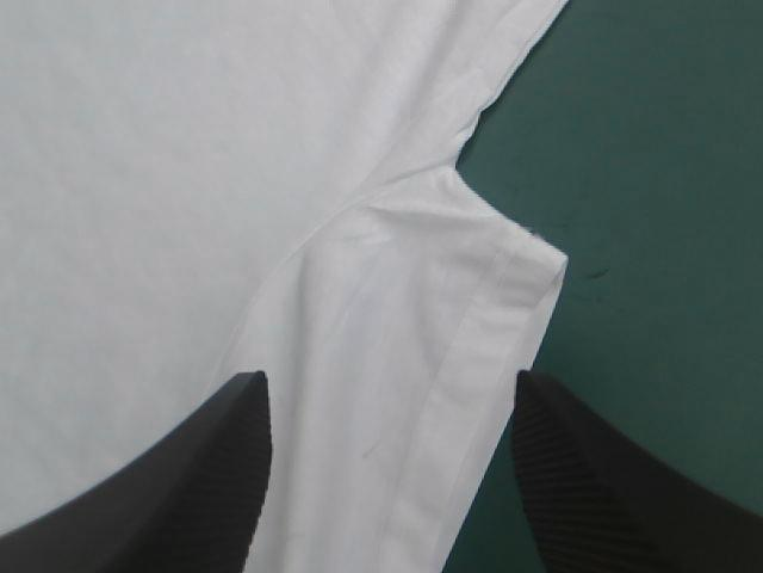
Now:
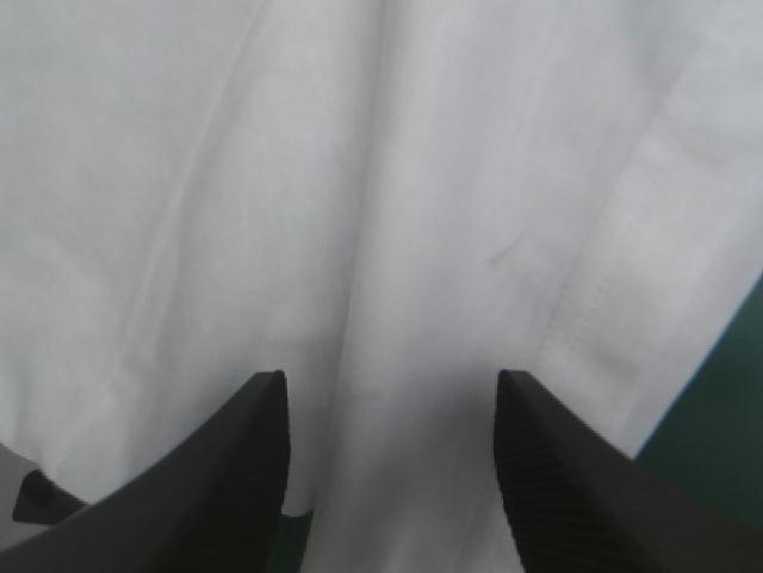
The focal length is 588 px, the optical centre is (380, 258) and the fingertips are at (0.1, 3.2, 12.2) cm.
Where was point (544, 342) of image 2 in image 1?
[394, 500]
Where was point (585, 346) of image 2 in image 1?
[414, 500]
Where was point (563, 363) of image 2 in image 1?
[404, 511]
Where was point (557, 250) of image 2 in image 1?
[396, 447]
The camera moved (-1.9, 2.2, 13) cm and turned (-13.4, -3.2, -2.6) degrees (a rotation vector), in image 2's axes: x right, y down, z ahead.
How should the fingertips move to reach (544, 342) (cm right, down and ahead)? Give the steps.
Match in image 1: (394, 500)
Lens distortion: small
Without the rotation = (394, 500) rotated by (13.4, 3.2, 2.6) degrees = (418, 352)
Disparity in x = 418 − 544 = -126 px
Pixels from centre = 418 − 380 = 38 px
Depth = (focal length × move right − pixels from centre × move ahead) / disparity = (588 × (-1.9) − 38 × 13) / (-126) = (-1117.2 − 494) / (-126) = -1611.2 / (-126) = 12.8 cm
Right of the camera = (x − centre x) × depth / focal length = (544 − 380) × 12.8 / 588 = 3.6 cm
Down from the camera = (y − centre y) × depth / focal length = (342 − 258) × 12.8 / 588 = 1.8 cm
Offset = (right, down, depth) − fingertips = (3.6, 1.8, 12.8) − (0.1, 3.2, 12.2) = (3.5, -1.4, 0.6) cm
Would the fingertips close on that exact spot? maybe
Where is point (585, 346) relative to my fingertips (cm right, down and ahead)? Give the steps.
Match in image 1: (414, 500)
Lens distortion: small
Without the rotation = (414, 500) rotated by (13.4, 3.2, 2.6) degrees = (437, 353)
Disparity in x = 437 − 585 = -148 px
Pixels from centre = 437 − 380 = 57 px
Depth = (focal length × move right − pixels from centre × move ahead) / disparity = (588 × (-1.9) − 57 × 13) / (-148) = (-1117.2 − 741) / (-148) = -1858.2 / (-148) = 12.6 cm
Right of the camera = (x − centre x) × depth / focal length = (585 − 380) × 12.6 / 588 = 4.4 cm
Down from the camera = (y − centre y) × depth / focal length = (346 − 258) × 12.6 / 588 = 1.9 cm
Offset = (right, down, depth) − fingertips = (4.4, 1.9, 12.6) − (0.1, 3.2, 12.2) = (4.3, -1.3, 0.4) cm
Would the fingertips close on that exact spot? maybe
